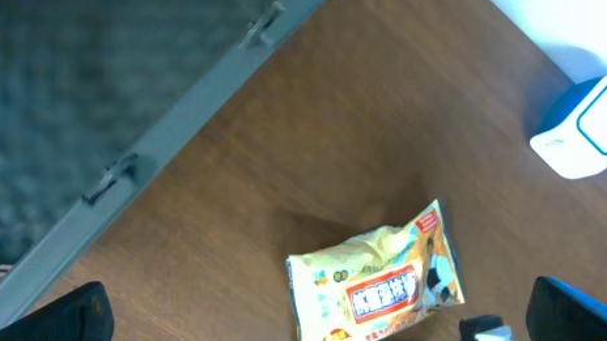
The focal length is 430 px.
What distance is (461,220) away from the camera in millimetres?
545

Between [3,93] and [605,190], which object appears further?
[605,190]

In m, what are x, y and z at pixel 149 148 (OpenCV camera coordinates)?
(-0.069, -0.010, 0.194)

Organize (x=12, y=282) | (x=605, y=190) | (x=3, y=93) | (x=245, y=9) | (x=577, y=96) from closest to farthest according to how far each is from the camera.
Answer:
(x=12, y=282) → (x=3, y=93) → (x=245, y=9) → (x=577, y=96) → (x=605, y=190)

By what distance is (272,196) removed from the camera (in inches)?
19.18

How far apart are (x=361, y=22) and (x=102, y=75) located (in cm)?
31.2

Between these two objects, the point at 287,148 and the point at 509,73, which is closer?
the point at 287,148

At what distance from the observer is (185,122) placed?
199 mm

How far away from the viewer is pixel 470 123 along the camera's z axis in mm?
564

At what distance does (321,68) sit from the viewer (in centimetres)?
51.9

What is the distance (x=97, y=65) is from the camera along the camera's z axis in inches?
16.90

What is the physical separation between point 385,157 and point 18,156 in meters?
0.387

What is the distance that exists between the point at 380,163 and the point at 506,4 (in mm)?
314

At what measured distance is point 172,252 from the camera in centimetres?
45.4

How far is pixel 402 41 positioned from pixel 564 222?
34.6 centimetres

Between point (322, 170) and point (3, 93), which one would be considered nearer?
point (3, 93)

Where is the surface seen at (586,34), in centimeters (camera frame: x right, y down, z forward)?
(38.6, -18.5, 54.9)

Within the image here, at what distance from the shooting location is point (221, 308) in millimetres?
461

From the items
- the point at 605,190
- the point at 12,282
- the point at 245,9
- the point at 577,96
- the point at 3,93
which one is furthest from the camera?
the point at 605,190

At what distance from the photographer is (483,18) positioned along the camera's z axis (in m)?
0.588

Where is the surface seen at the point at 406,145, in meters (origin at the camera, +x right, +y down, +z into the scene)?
(0.132, -0.032, 0.537)

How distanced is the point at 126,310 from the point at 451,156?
422 mm

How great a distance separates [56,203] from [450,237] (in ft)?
1.453
